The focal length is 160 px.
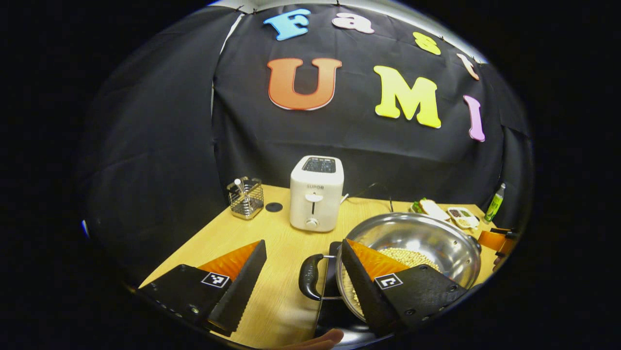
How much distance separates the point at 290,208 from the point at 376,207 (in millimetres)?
298

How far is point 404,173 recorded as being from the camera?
0.572 metres

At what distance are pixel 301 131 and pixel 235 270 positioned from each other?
55.8cm

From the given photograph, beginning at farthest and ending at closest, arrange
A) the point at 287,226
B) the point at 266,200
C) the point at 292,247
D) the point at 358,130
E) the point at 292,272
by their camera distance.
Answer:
the point at 358,130 > the point at 266,200 > the point at 287,226 > the point at 292,247 > the point at 292,272

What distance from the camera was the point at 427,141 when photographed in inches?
20.33

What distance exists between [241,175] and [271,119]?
30.0 cm

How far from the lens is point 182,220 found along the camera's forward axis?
1.521ft

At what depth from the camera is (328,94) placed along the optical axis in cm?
51.6

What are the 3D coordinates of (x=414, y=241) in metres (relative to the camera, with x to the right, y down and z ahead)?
(0.222, 0.154, 0.245)

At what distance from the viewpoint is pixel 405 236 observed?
25.3cm

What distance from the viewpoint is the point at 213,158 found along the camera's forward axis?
1.908 feet

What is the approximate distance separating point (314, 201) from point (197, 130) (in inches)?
22.52

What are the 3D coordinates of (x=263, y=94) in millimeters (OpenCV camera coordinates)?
(-182, -382, 525)

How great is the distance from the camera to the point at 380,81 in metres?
0.474

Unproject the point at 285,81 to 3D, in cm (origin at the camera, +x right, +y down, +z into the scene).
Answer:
(-9.2, -43.5, 50.5)

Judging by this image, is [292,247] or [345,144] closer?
[292,247]

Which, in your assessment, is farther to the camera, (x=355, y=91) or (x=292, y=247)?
(x=355, y=91)

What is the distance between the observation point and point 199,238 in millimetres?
255

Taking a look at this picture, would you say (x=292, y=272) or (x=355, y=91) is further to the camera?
(x=355, y=91)

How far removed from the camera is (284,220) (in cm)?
37.5

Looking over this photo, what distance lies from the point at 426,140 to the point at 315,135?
493 mm

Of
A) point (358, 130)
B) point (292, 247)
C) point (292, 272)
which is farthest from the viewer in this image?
point (358, 130)

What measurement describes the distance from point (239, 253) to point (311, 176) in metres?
0.219
